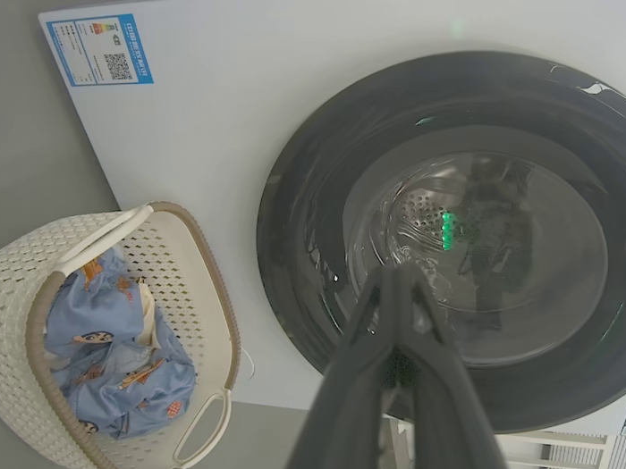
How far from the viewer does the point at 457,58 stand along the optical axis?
35.5 centimetres

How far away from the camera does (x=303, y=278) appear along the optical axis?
538mm

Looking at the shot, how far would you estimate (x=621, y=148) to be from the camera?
0.34 metres

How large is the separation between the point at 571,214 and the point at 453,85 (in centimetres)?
20.0

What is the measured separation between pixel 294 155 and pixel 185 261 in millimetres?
233

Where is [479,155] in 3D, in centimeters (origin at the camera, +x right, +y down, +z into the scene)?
(17.0, -8.1, 43.4)

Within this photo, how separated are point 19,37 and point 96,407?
1.309ft

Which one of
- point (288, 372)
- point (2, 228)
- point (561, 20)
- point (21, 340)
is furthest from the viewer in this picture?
point (288, 372)

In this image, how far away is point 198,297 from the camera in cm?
63.6

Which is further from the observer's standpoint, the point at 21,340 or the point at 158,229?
the point at 158,229

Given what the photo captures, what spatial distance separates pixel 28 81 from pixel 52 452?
14.90 inches

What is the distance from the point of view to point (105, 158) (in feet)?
1.89

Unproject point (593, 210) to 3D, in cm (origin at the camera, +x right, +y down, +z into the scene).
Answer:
(28.4, -2.3, 41.0)

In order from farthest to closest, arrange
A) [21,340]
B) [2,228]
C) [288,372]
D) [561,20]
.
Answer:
[288,372] > [2,228] > [21,340] > [561,20]

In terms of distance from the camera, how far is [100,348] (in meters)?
0.58

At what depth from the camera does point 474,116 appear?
38.3 cm

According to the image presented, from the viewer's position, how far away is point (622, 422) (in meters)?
0.56

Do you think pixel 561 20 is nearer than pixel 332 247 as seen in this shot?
Yes

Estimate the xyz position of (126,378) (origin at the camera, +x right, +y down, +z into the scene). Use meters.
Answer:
(-0.202, 0.158, 0.560)

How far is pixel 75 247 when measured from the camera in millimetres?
444

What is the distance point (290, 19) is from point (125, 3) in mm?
170

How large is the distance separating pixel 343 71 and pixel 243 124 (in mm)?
127

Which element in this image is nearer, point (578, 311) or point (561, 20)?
point (561, 20)
